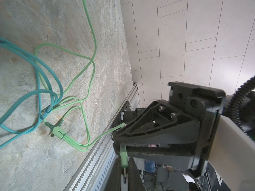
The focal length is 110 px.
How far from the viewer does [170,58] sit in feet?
2.109

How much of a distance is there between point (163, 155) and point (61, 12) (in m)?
0.322

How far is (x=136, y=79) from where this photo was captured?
75.2 cm

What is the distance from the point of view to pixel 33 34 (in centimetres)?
18.7

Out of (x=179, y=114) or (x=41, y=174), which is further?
(x=41, y=174)

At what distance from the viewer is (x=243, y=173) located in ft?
0.266

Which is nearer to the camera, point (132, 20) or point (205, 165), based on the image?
point (205, 165)

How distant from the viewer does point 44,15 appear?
0.674ft

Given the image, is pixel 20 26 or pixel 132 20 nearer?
pixel 20 26

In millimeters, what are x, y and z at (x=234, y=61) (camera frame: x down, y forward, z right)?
(-162, 578, 553)

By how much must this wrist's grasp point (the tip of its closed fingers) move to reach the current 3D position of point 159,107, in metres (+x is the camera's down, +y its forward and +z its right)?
(-0.039, 0.052, 0.046)

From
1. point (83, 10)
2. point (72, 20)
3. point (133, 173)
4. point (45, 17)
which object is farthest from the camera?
point (83, 10)

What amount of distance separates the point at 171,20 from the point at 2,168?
0.733m

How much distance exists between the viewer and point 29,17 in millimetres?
183

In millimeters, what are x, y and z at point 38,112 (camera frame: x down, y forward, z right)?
(29, 188, -162)

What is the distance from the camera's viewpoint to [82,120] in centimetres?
28.4

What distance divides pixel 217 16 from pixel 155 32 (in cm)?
27.5

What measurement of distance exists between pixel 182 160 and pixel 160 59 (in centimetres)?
62.3

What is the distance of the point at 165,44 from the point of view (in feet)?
2.021

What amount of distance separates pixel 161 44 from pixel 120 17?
258 millimetres

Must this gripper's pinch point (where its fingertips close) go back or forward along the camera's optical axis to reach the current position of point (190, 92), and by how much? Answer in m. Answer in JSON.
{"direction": "forward", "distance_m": 0.028}

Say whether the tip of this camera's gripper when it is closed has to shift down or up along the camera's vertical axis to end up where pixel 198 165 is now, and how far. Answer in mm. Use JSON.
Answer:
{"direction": "down", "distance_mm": 22}

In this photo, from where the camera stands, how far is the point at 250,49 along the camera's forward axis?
1.780 ft

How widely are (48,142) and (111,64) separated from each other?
320 millimetres

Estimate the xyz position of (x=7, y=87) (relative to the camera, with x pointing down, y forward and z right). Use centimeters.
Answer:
(-1.1, 15.1, -17.7)

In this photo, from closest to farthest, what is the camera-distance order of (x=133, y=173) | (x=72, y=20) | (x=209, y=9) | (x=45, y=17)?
(x=133, y=173), (x=45, y=17), (x=72, y=20), (x=209, y=9)

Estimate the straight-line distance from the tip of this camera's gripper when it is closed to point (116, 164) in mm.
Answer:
16
